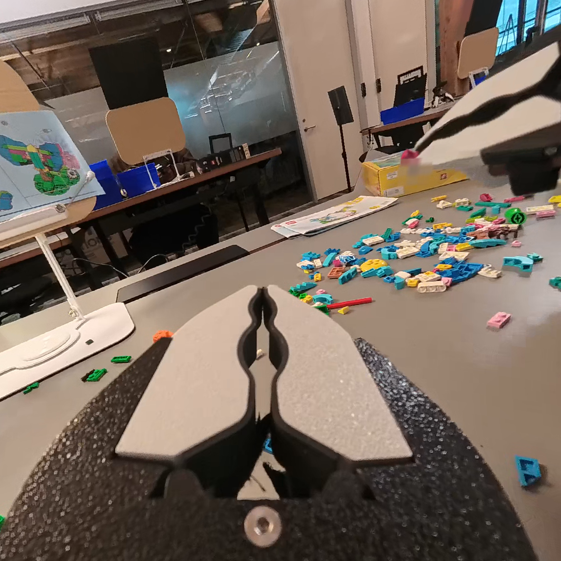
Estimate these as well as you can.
Q: In three-dimensional space, how far apart are pixel (529, 290) and pixel (242, 313)? Don't use digits.
A: two hundred seventy-three millimetres
Q: Pixel (332, 10) further away than pixel (350, 227)? Yes or no?
A: yes
Q: depth of pixel (242, 313)
Don't use digits.
A: one hundred five millimetres
Q: how far away is pixel (529, 290) from the camera in this shot
Don't use digits.
A: two hundred seventy-two millimetres
Q: I need to know if pixel (234, 309) is closer than 200 millimetres to the camera. Yes or no?
A: yes
Q: Report the depth value at pixel (47, 90). Don't use digits.
A: three thousand two hundred sixty-three millimetres
